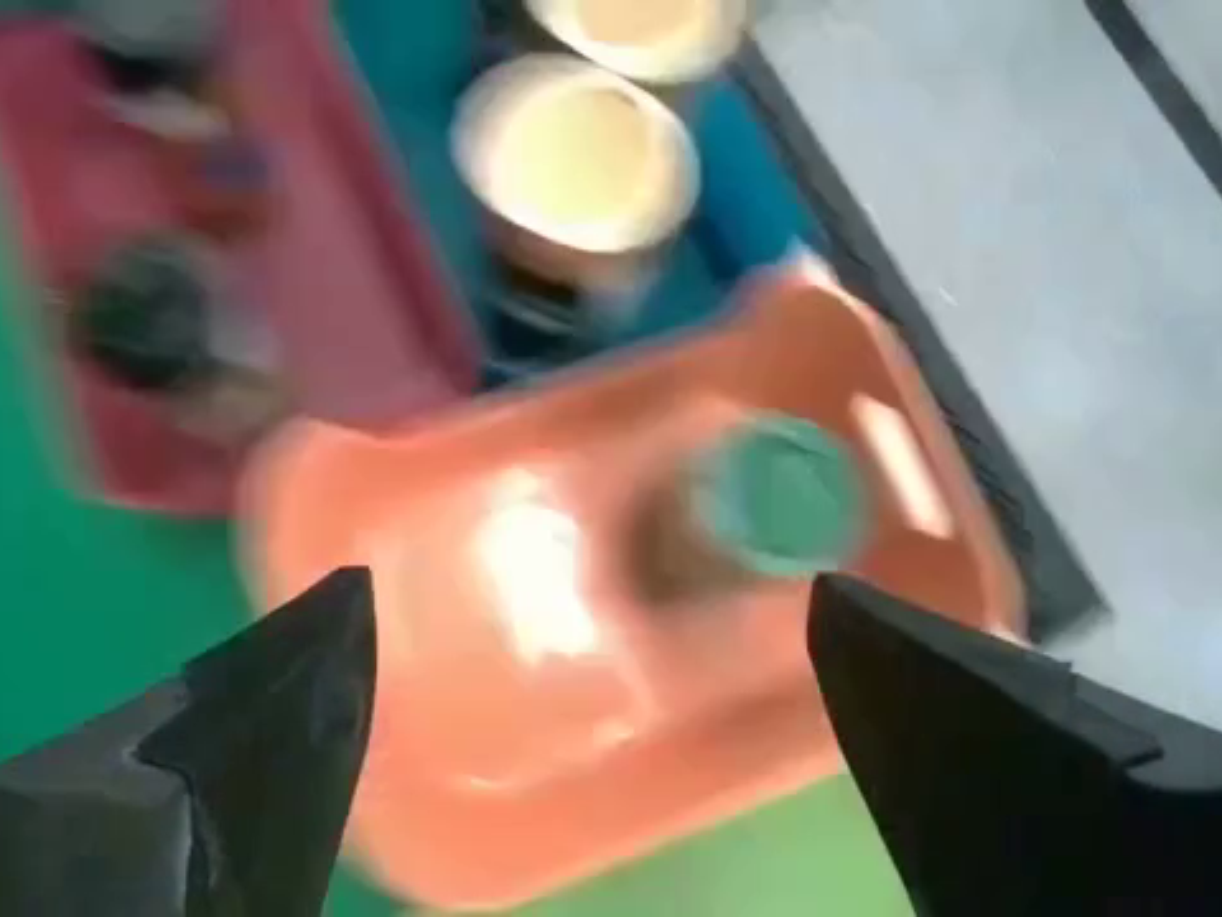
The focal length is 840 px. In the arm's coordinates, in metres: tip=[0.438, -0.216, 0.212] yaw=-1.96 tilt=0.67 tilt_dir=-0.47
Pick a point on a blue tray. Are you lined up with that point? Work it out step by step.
Blue tray: at (413, 47)
Where the gripper would land, going straight down: (511, 683)
Offset right in the image ≈ -0.046 m
Offset up in the image ≈ 0.265 m
Image right, in the arm's axes = (cos(yaw), sin(yaw)) = (cos(-1.96), sin(-1.96)) = (-0.379, -0.925)
Image up, in the arm's axes = (-sin(yaw), cos(yaw)) = (0.925, -0.379)
Move = offset right × image right + offset up × image up = -0.046 × (-0.379, -0.925) + 0.265 × (0.925, -0.379) = (0.263, -0.058) m
New position = tip + move = (0.438, -0.216) + (0.263, -0.058) = (0.701, -0.274) m
Distance to move = √(0.263² + (-0.058)²) = 0.269 m
Lined up (within 0.02 m)? 0.269 ≥ 0.02, so no
